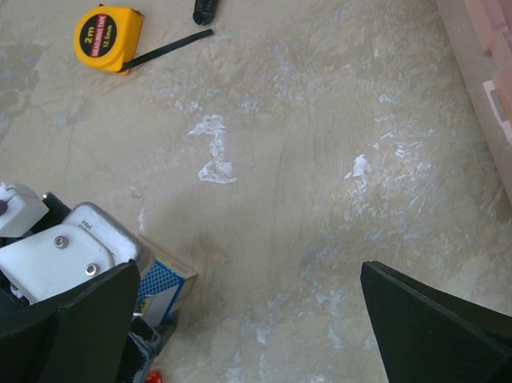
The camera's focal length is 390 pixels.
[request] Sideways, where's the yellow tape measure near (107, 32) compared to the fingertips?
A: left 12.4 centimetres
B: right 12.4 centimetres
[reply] A: left 12.4 centimetres
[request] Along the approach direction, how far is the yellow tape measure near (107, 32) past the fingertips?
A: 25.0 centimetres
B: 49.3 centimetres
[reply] A: 25.0 centimetres
